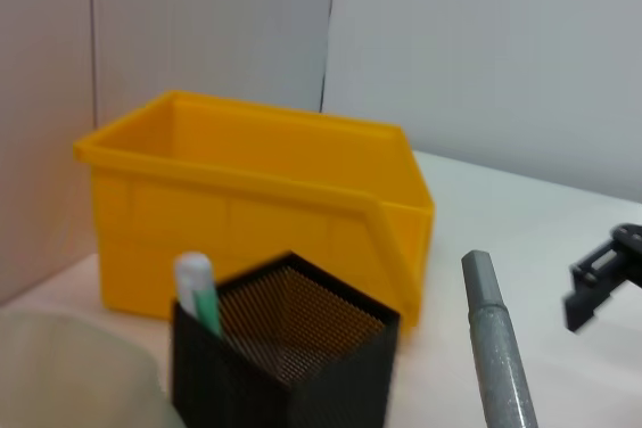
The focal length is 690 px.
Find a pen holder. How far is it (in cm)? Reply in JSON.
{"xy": [299, 364], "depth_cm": 34.7}
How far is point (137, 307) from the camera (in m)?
0.46
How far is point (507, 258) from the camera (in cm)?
59.2
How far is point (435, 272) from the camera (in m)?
0.56
